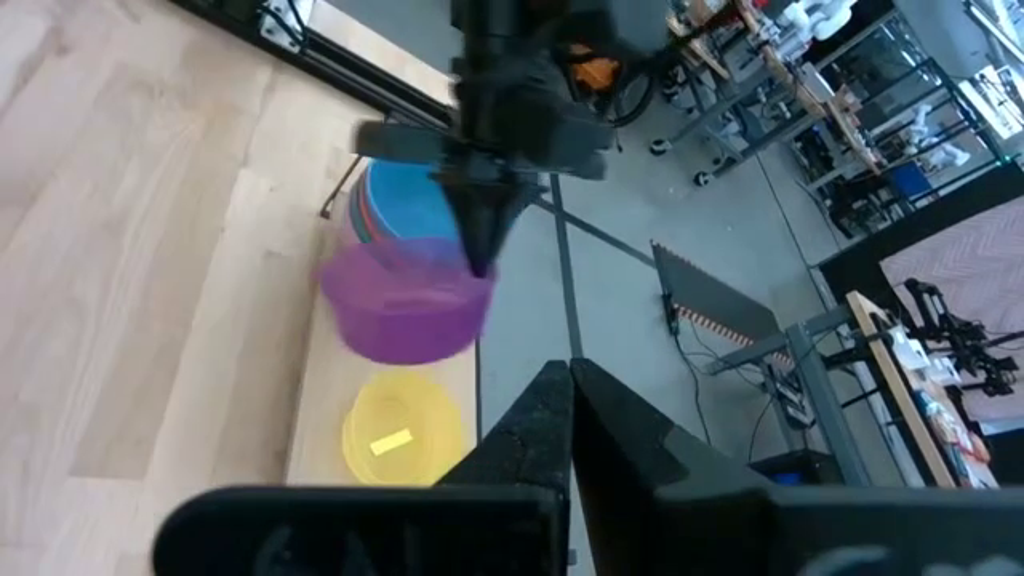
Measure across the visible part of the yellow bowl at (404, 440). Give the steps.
Real span ≈ 11.3 cm
Opposite edges: (343, 428), (461, 428)
Span in the image = 461 − 343 = 118 px
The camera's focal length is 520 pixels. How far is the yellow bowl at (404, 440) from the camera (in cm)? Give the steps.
Depth = focal length × real span / span in the image = 520 × 11.3 / 118 = 49.8 cm
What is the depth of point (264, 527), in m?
0.035
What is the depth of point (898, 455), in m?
3.604
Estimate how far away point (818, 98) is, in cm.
346.1
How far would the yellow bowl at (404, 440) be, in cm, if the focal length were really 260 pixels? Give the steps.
Depth = focal length × real span / span in the image = 260 × 11.3 / 118 = 24.9 cm
